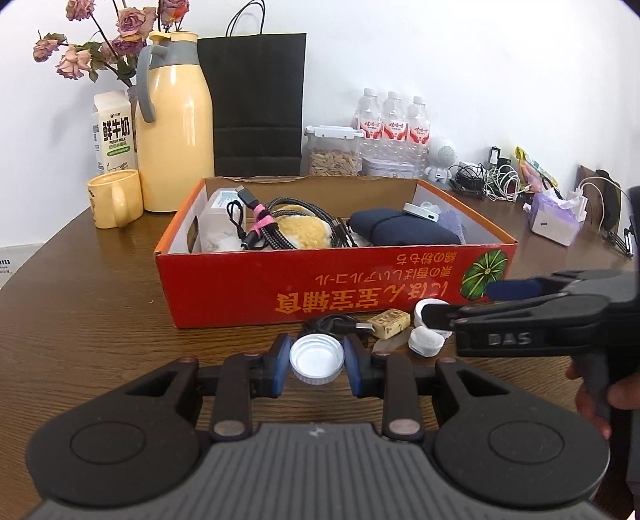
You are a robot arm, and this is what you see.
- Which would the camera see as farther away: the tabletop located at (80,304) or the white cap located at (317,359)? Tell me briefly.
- I think the tabletop.
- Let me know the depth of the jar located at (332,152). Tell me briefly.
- Looks like 573 mm.
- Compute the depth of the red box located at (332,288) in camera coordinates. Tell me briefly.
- 232 mm.
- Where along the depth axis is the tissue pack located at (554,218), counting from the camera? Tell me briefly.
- About 458 mm from the camera.
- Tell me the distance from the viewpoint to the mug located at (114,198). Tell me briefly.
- Approximately 354 mm.
